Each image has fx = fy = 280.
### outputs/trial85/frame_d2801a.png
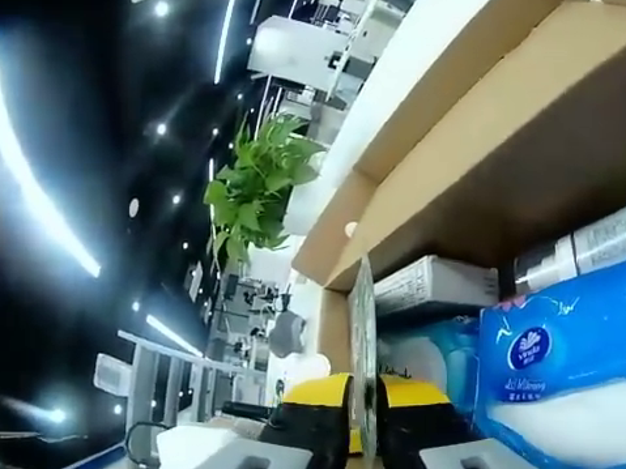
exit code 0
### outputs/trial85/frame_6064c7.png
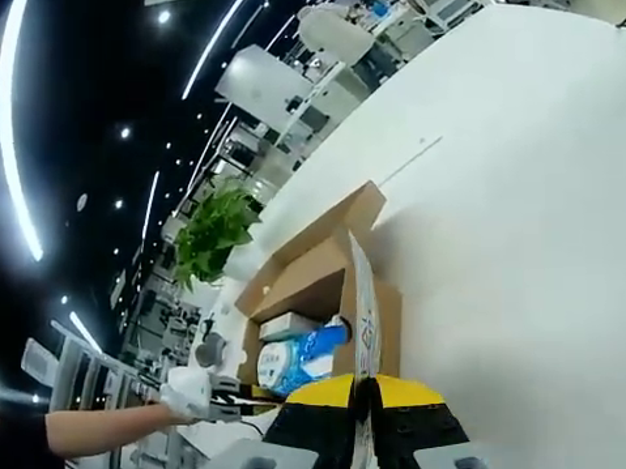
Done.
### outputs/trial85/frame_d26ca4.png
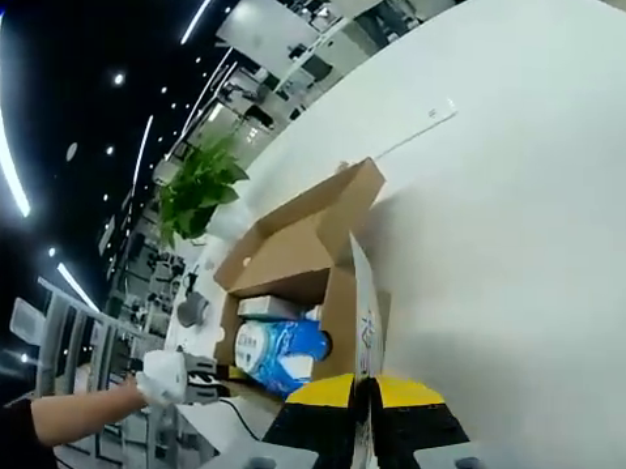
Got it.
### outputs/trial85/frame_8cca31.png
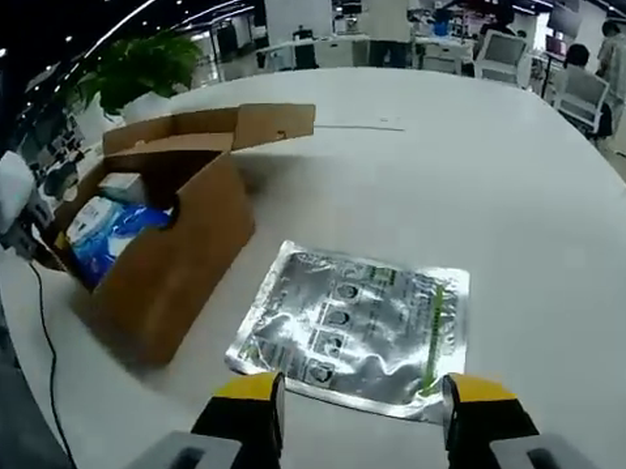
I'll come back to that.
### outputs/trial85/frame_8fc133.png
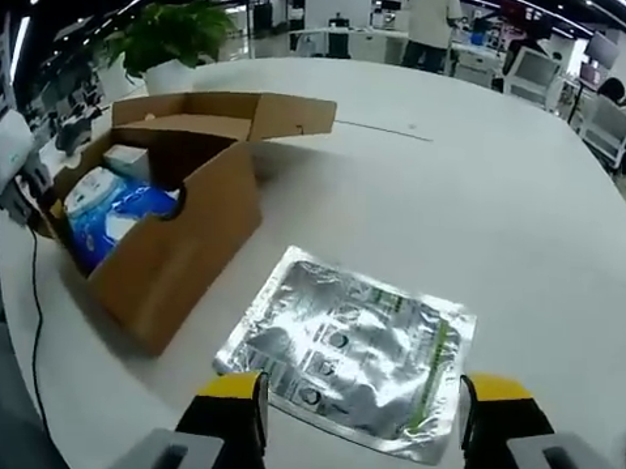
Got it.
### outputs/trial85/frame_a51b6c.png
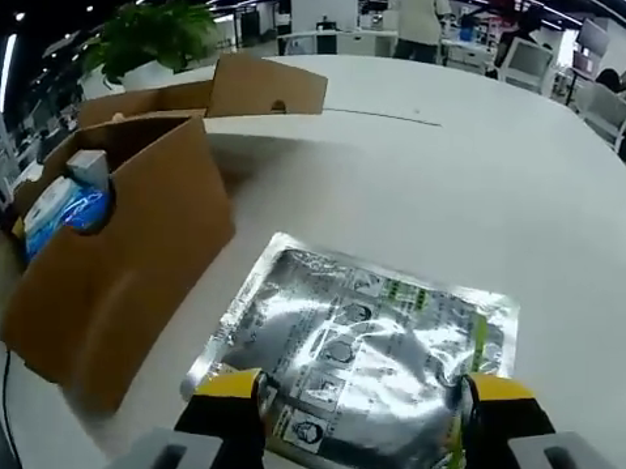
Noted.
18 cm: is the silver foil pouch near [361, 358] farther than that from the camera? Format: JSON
{"answer": false}
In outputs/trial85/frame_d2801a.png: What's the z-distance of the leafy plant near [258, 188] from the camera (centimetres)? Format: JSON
{"answer_cm": 58.6}
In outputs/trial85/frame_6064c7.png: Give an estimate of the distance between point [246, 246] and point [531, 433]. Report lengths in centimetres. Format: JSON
{"answer_cm": 84.5}
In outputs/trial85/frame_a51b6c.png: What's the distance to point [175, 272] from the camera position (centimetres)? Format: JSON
{"answer_cm": 14.6}
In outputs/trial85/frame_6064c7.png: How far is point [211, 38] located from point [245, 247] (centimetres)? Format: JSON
{"answer_cm": 406.5}
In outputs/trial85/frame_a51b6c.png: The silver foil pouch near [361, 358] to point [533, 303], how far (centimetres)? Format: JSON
{"answer_cm": 11.6}
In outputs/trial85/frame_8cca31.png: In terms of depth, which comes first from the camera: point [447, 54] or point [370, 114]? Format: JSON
{"answer": "point [370, 114]"}
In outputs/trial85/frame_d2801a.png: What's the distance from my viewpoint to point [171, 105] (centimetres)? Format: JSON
{"answer_cm": 288.5}
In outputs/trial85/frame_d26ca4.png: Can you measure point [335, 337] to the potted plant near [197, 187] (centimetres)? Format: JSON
{"answer_cm": 64.8}
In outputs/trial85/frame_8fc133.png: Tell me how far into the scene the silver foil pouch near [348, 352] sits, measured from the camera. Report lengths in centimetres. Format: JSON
{"answer_cm": 17.0}
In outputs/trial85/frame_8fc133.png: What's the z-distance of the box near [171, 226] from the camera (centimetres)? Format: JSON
{"answer_cm": 15.8}
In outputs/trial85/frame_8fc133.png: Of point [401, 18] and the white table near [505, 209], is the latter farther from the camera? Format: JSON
{"answer": false}
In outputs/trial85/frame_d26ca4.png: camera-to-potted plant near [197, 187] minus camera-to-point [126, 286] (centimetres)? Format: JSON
{"answer_cm": -438.0}
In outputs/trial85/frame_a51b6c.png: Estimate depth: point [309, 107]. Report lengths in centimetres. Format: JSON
{"answer_cm": 22.5}
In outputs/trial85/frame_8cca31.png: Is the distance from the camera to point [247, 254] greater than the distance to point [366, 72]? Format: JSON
{"answer": false}
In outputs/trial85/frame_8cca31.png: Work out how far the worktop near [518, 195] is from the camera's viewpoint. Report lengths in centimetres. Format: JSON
{"answer_cm": 25.6}
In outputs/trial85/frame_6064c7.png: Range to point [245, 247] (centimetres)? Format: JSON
{"answer_cm": 86.1}
